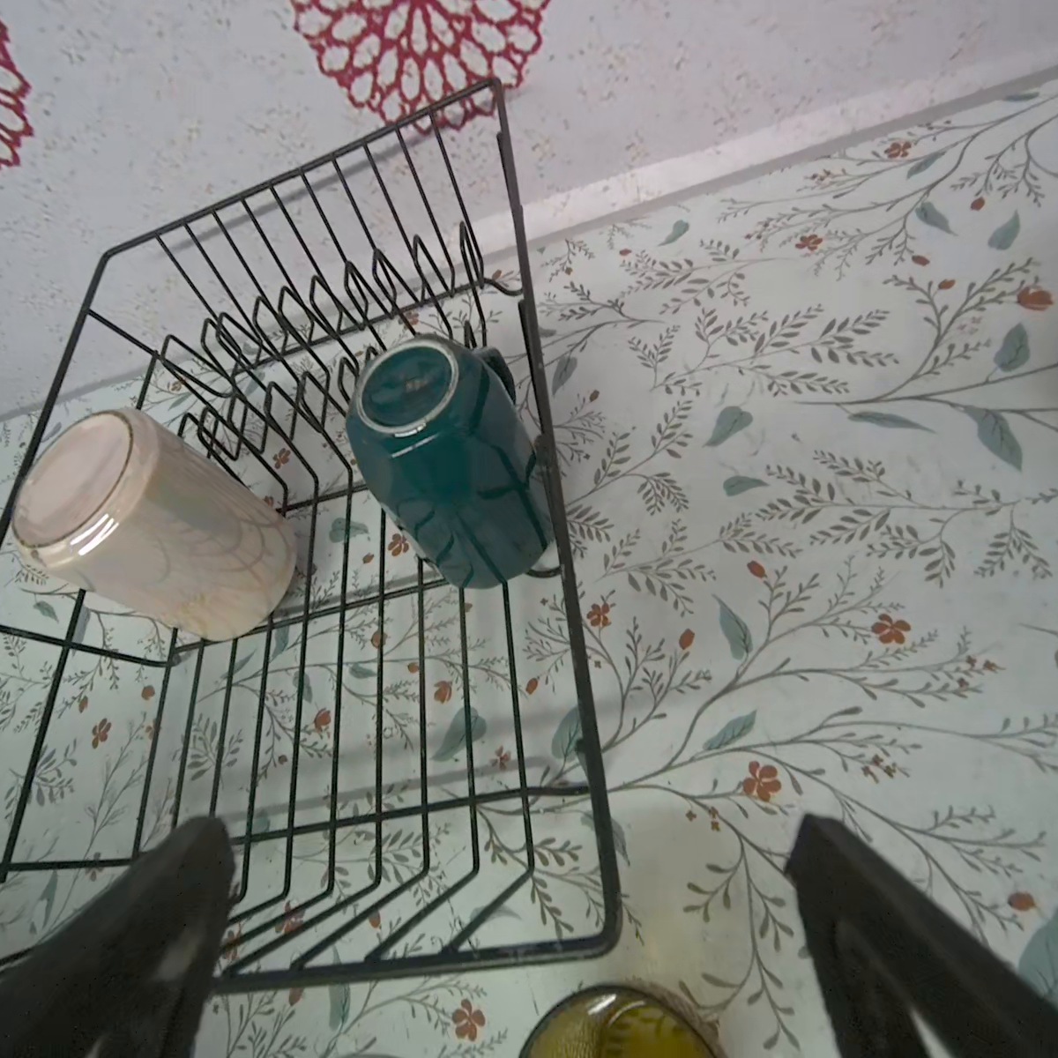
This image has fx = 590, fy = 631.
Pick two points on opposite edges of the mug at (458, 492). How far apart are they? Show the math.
Physical size ≈ 12.8 cm
Edge pixels: (408, 341), (490, 586)
Size in the image = √((490 − 408)² + (586 − 341)²) = 258 px
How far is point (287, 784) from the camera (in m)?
0.338
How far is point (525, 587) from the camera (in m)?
0.347
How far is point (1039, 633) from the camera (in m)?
0.258
